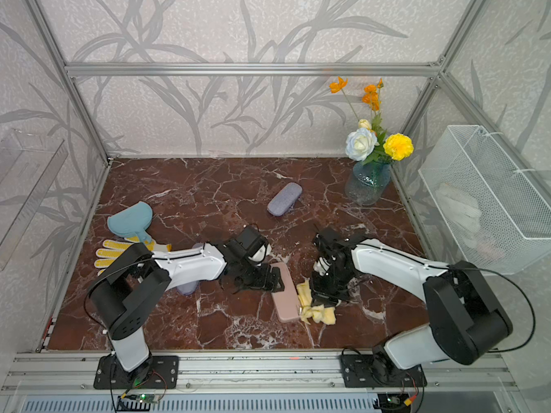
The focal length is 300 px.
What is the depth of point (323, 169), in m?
1.202
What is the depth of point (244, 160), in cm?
122.7
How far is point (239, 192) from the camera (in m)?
1.126
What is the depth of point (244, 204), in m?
1.090
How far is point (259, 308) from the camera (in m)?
0.856
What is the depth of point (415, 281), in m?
0.499
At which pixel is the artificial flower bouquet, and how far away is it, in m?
(381, 150), 0.862 m
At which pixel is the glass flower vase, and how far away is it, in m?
(366, 181), 1.009 m
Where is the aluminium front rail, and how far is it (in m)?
(199, 374), 0.768 m
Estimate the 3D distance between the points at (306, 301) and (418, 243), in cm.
45.1
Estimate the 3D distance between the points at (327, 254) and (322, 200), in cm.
39.6
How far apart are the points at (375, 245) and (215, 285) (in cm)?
47.9
